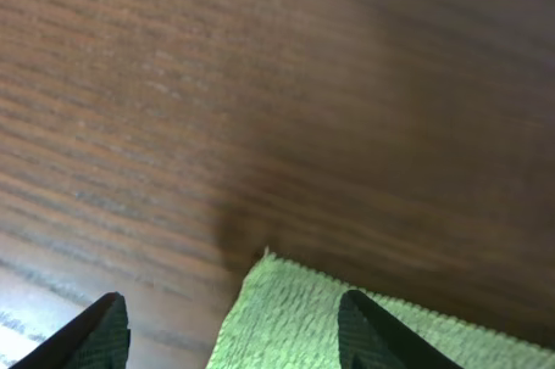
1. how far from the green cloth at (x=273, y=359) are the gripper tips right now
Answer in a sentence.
The distance separating the green cloth at (x=273, y=359) from the fingertips is 6.0 cm.
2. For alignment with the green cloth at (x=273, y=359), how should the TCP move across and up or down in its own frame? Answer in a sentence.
In the gripper frame, pointing the fingers straight at the green cloth at (x=273, y=359) calls for a shift of 1.6 cm right and 4.8 cm down.
